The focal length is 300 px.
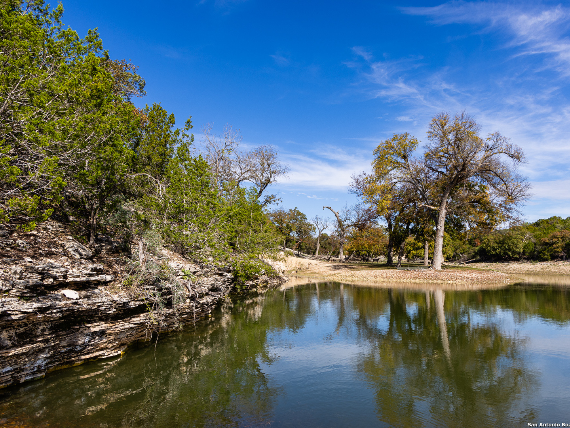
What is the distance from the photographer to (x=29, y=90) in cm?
996

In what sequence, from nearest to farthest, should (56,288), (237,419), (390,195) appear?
(237,419) < (56,288) < (390,195)

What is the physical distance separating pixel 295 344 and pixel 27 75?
46.7ft

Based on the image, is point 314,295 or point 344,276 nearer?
point 314,295

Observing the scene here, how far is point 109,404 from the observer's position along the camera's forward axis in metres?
7.74

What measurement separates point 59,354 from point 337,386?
28.4 feet

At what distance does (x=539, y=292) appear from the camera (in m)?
23.6

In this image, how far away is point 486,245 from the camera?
63168mm

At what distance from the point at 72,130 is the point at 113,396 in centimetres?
886

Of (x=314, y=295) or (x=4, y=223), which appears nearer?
(x=4, y=223)

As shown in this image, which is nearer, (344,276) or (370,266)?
(344,276)

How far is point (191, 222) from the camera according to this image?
1724 cm

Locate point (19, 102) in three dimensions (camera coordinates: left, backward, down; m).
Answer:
(8.32, -9.61, -3.50)

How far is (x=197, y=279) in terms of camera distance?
15.8 m

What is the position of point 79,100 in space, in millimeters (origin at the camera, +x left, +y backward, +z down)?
(8028, -11910, -4450)

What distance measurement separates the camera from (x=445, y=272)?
30250 mm

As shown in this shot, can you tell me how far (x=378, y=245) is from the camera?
186 feet

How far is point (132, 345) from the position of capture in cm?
1228

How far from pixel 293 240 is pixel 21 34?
6447 centimetres

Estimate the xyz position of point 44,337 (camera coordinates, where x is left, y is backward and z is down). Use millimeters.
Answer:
(7034, -8923, 3592)

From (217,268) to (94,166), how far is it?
10428mm

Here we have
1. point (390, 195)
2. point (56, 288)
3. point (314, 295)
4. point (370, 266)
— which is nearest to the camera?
point (56, 288)

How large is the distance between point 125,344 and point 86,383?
2.94m
